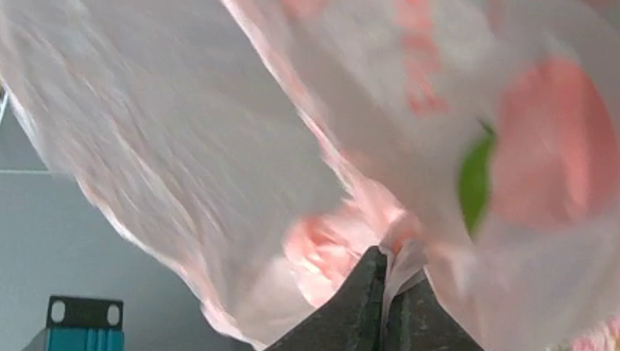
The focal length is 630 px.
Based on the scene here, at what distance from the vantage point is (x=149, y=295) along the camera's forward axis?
769 mm

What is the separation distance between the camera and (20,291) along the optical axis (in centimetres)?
70.0

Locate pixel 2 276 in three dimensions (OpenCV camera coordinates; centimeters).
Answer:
(-30.9, 10.4, 69.8)

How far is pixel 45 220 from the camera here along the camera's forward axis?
751 mm

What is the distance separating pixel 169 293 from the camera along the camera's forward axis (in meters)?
0.782

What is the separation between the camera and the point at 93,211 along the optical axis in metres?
0.785

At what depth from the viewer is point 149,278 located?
2.558 feet

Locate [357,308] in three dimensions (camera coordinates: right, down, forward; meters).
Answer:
(0.008, 0.022, 0.104)

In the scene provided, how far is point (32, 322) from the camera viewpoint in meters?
0.691

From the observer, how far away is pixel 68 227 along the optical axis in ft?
2.498

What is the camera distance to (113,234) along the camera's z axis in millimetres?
786
